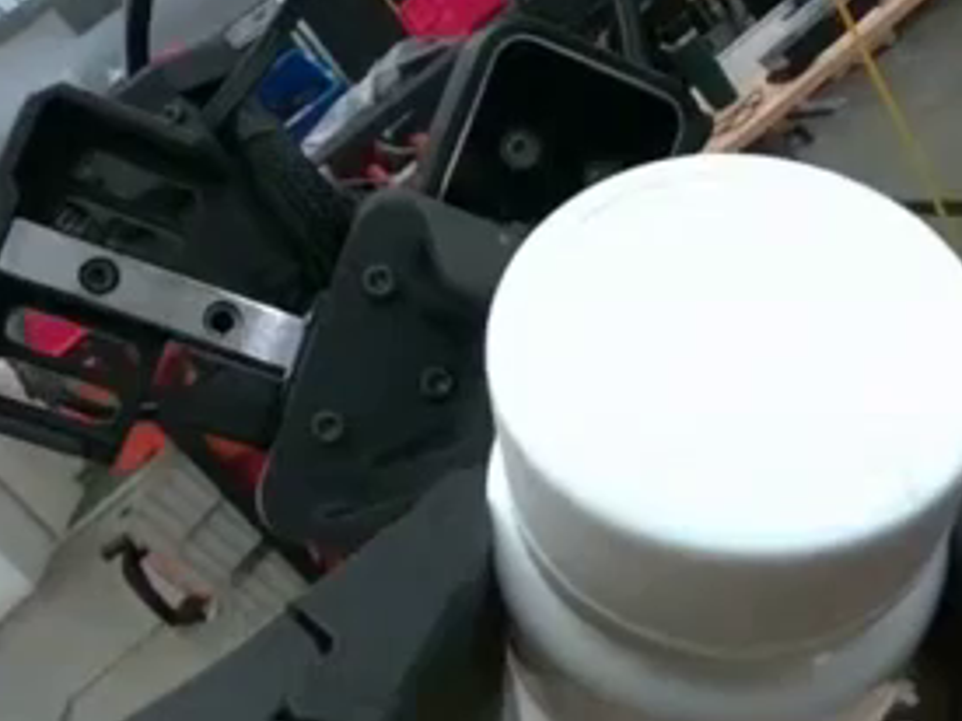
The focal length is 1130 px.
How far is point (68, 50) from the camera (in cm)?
487.3
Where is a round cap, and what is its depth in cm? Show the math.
Location: (743, 337)
Opposite edges: (743, 159), (743, 656)
Apparent size = 656 - 159 = 497 px
Physical size: about 3.7 cm
Depth = focal length * physical size / apparent size = 1130 * 3.7 / 497 = 8.4 cm
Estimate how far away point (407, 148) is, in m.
2.128
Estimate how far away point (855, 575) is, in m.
0.072
